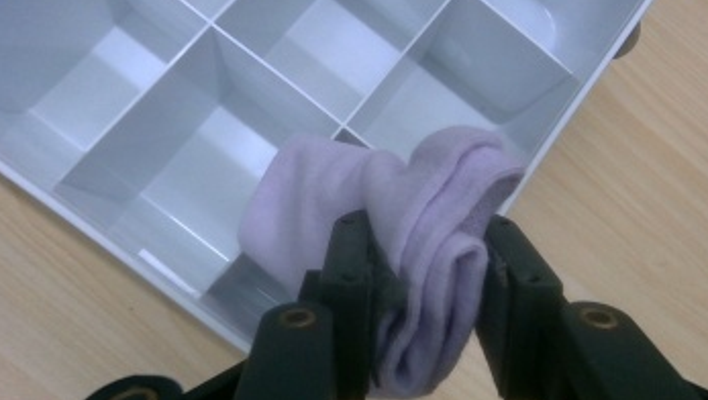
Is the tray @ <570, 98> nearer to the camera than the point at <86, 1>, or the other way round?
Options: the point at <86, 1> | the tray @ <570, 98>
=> the tray @ <570, 98>
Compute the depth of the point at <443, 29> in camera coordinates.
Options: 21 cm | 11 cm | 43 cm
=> 21 cm
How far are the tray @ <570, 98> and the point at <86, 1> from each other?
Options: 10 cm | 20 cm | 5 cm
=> 20 cm
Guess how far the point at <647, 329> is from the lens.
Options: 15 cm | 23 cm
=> 23 cm
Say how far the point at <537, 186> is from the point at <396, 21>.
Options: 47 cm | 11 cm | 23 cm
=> 11 cm
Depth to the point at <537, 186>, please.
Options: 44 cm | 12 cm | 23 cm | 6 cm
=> 23 cm
